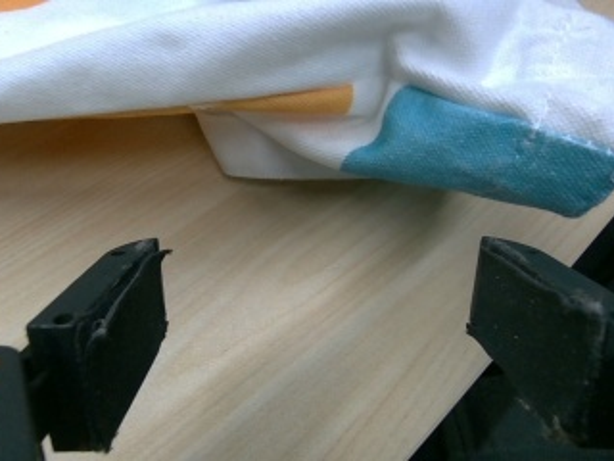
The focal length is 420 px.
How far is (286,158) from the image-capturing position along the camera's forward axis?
157 mm

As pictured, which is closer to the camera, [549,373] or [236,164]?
[549,373]

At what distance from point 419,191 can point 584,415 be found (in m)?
0.119

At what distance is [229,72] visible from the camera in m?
0.115

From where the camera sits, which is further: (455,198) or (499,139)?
(455,198)

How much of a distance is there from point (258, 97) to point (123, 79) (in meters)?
0.038

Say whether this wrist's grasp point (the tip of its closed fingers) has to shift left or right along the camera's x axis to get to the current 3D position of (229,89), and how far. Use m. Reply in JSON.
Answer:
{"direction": "left", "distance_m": 0.026}

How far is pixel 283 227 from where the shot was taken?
164 mm

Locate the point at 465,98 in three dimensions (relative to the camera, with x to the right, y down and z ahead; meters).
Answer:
(0.040, -0.033, 0.107)

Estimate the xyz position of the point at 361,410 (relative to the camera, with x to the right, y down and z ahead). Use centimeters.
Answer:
(1.7, 5.6, 13.0)

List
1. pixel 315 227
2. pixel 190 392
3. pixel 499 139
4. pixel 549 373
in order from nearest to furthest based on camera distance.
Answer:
pixel 549 373, pixel 499 139, pixel 190 392, pixel 315 227

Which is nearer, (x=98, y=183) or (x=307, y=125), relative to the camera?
(x=307, y=125)

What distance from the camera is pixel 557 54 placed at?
0.360 feet

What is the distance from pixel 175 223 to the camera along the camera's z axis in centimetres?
16.1

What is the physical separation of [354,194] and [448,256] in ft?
0.145

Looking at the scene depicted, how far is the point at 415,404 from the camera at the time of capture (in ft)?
0.434

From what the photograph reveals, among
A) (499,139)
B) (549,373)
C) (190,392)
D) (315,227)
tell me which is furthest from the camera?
(315,227)

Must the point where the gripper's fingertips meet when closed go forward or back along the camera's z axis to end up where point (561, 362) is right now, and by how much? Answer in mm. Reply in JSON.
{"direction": "back", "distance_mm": 41}

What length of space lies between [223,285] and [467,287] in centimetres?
8.9

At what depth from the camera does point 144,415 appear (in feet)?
0.406

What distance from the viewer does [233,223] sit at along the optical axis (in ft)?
0.534

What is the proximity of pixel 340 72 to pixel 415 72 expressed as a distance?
2.1 centimetres

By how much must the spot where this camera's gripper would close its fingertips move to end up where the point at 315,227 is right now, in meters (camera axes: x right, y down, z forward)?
(-0.001, -0.009, 0.051)

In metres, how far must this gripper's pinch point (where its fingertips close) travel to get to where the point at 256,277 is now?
0.045

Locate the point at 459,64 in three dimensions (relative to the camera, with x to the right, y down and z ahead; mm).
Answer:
(40, -44, 112)

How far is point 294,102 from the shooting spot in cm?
12.5
